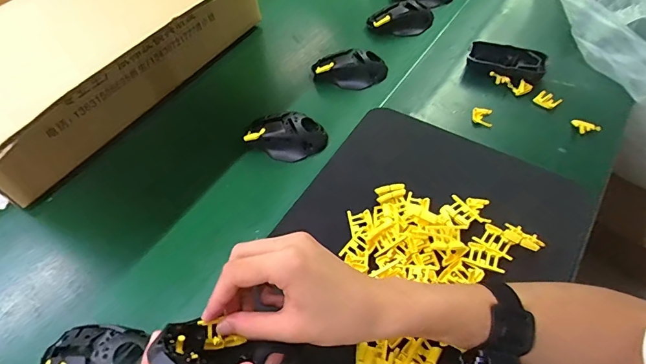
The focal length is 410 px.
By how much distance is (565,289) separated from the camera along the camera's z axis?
0.363m

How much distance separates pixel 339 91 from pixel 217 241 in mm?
300

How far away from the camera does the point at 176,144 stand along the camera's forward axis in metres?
0.681

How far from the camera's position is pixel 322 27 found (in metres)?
1.446

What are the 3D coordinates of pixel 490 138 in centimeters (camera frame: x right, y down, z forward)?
(22.6, -5.8, 54.8)

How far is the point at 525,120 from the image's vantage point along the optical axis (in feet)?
1.862

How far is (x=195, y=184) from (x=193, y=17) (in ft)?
0.885

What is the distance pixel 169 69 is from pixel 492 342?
0.565 m

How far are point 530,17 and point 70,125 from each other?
74.6 cm

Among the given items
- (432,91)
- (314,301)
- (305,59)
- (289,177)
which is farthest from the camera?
(305,59)

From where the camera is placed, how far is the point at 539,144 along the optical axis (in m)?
0.543

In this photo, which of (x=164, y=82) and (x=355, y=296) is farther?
(x=164, y=82)

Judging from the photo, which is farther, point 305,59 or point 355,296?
point 305,59

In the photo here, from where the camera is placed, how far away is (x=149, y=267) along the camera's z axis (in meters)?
0.481

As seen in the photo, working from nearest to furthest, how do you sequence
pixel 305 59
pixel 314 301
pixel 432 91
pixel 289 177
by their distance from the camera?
pixel 314 301 → pixel 289 177 → pixel 432 91 → pixel 305 59

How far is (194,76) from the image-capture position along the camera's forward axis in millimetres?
675

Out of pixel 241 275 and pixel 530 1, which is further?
pixel 530 1

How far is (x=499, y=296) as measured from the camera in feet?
1.130

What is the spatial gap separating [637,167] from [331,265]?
791mm

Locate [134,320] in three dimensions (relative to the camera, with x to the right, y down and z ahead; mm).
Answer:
(-208, 153, 452)

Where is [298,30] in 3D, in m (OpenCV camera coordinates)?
(-0.083, -0.519, 1.399)

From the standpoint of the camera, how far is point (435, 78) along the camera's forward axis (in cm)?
62.2

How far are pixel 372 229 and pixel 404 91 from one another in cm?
24.5
